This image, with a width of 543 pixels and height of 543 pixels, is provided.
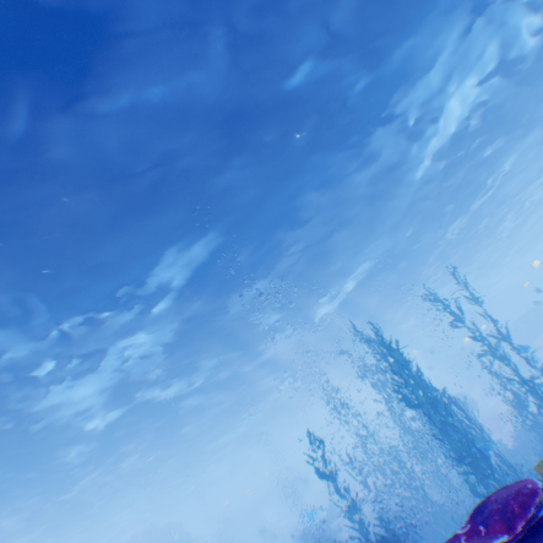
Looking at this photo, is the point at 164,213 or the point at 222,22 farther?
the point at 164,213

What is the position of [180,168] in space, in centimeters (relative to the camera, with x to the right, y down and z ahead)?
(-241, -276, 1084)

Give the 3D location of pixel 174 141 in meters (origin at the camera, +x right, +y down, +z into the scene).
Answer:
(-2.40, -3.25, 10.11)

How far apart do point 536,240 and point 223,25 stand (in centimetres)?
5096

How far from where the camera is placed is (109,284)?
12.9 m

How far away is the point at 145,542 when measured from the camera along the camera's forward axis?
1312 inches

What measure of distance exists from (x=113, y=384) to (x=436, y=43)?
1826cm

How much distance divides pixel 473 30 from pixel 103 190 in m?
12.5

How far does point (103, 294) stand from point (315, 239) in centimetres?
900

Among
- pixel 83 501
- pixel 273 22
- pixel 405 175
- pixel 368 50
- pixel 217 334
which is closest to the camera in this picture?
pixel 273 22

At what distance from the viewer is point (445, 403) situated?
43.1ft

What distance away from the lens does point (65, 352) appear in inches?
565

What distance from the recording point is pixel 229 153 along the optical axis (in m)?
11.3

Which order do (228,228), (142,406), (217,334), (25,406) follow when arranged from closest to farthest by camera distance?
1. (228,228)
2. (25,406)
3. (217,334)
4. (142,406)

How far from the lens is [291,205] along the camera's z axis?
14.7m

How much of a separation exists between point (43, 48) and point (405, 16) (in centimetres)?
903

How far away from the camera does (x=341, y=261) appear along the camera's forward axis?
2089cm

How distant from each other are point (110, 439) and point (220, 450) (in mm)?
20392

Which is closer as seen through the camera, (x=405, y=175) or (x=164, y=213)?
(x=164, y=213)

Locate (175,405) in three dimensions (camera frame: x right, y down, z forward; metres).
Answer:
(-5.74, 8.16, 24.02)

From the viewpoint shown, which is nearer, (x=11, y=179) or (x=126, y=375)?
(x=11, y=179)

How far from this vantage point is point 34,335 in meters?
12.9

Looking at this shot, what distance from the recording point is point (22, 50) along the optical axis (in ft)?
23.7
